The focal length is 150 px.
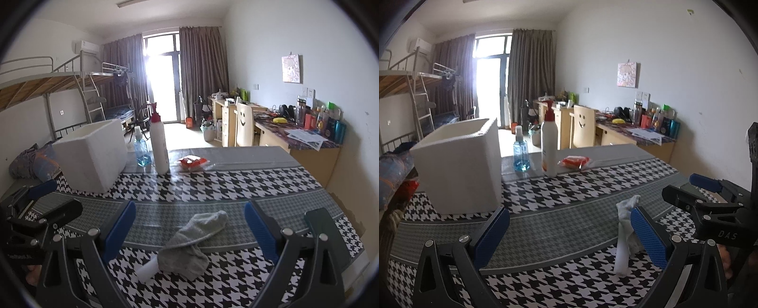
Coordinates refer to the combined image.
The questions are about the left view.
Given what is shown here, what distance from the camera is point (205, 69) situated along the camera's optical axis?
2.935 metres

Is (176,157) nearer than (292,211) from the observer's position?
No

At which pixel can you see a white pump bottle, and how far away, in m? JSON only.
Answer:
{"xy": [159, 147], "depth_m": 0.352}

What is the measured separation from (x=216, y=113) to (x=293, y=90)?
1.522m

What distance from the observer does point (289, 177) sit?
332mm

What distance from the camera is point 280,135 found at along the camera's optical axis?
24.72 inches

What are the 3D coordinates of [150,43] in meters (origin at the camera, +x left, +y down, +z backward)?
(0.988, -3.016, -2.702)

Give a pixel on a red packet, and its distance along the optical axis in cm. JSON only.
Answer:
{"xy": [193, 164], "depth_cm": 38.5}

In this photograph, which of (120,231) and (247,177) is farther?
(247,177)

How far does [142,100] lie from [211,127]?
1983mm

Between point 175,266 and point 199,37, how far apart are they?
12.922 feet

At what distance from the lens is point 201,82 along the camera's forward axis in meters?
3.101

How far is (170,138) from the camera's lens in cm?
271.5

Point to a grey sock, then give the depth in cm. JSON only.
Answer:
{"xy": [194, 239], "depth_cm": 19.5}

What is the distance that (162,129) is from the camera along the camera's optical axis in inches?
13.74

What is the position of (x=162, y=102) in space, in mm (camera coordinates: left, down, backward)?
(690, -1522, -3484)

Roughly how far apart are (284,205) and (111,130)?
1.501ft

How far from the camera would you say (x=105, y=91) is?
3.080 metres

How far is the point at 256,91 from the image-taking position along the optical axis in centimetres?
176.1

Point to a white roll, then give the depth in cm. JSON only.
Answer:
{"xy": [148, 270], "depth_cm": 15.5}

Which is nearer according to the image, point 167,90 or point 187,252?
point 187,252

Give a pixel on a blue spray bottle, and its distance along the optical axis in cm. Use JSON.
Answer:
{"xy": [141, 151], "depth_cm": 41.8}
